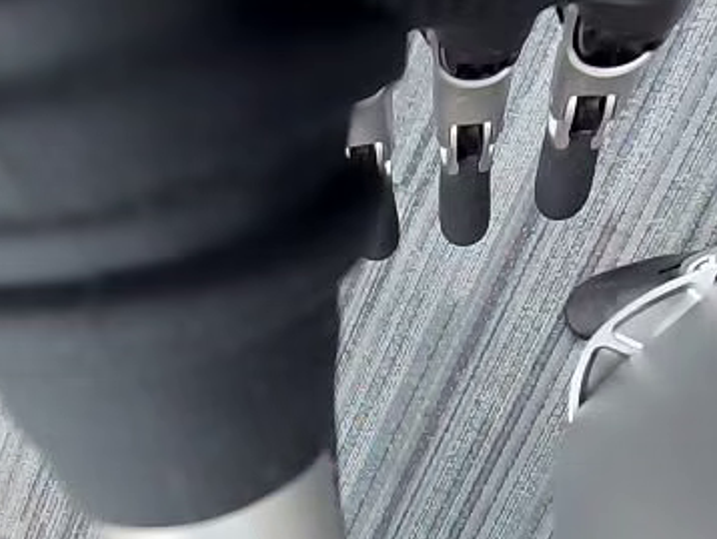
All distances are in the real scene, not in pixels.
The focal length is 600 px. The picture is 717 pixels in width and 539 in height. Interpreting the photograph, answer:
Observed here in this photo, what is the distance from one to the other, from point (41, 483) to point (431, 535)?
50.7cm

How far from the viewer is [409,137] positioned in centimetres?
64.6

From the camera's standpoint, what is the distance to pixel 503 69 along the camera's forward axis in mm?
159

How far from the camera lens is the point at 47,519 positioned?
0.731 m

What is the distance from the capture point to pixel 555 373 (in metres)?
0.569

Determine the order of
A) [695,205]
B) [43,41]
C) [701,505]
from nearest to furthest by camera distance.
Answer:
[43,41], [701,505], [695,205]

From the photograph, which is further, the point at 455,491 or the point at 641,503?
the point at 455,491

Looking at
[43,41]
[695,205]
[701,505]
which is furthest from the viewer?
[695,205]

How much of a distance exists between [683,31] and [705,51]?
1.05 inches

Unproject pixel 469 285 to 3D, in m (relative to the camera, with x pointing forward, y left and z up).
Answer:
(0.606, -0.110, -0.017)

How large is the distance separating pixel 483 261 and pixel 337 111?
1.841 feet

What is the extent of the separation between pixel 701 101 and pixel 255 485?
623 millimetres

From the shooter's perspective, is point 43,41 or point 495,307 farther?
point 495,307

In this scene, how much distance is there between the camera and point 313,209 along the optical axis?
5.8cm

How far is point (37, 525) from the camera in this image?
0.734m

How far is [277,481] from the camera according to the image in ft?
0.202

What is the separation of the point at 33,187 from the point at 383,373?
58.7cm

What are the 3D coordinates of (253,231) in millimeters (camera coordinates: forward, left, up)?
(54, 9, 3)

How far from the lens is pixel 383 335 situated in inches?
24.60

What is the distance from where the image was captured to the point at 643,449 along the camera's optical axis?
159mm

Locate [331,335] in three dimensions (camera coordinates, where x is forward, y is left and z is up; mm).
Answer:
(62, 3, -7)

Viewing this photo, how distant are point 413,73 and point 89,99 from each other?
0.642 meters

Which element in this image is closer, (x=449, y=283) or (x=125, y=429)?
(x=125, y=429)
